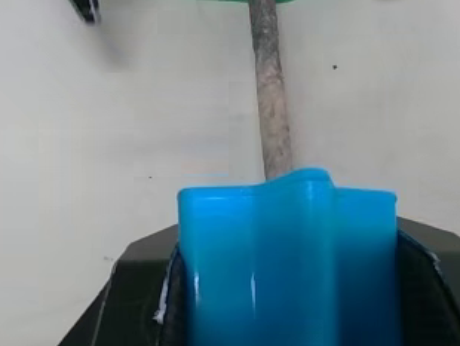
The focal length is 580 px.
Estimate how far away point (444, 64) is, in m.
0.11
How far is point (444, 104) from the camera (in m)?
0.11
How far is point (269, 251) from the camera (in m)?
0.08
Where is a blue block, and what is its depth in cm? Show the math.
Position in the image: (290, 259)
Opposite edges: (188, 289), (395, 280)
Size in pixels = √((395 - 188)² + (289 - 280)²) = 207 px
Actual size ≈ 2.9 cm
Depth = focal length × actual size / size in pixels = 580 × 2.9 / 207 = 8.1 cm
